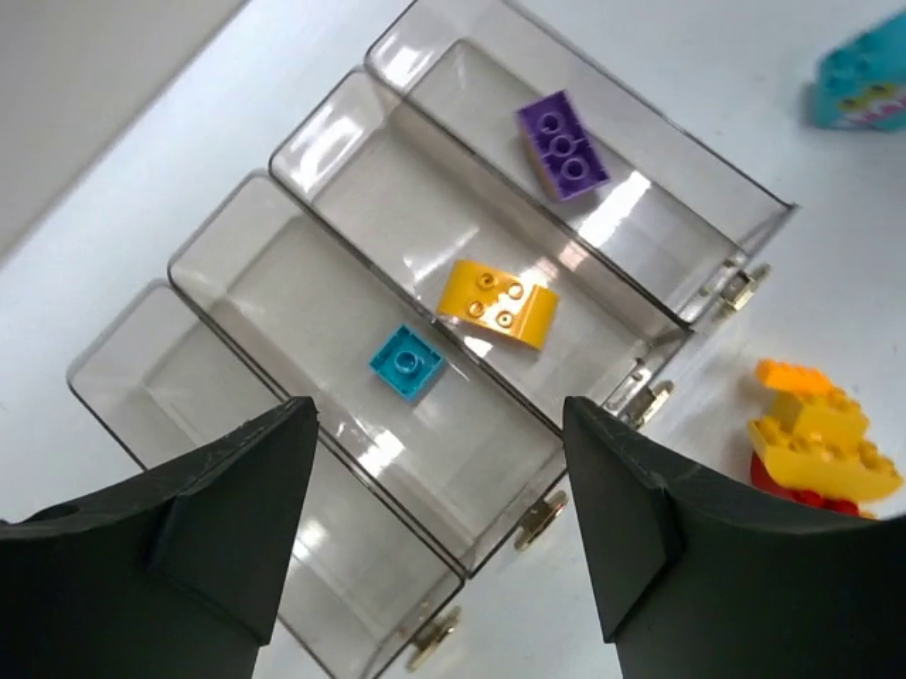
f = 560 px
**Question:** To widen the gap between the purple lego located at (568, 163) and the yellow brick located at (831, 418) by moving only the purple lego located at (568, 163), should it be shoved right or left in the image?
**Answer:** left

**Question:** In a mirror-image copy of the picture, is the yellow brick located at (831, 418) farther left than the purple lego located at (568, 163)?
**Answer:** yes

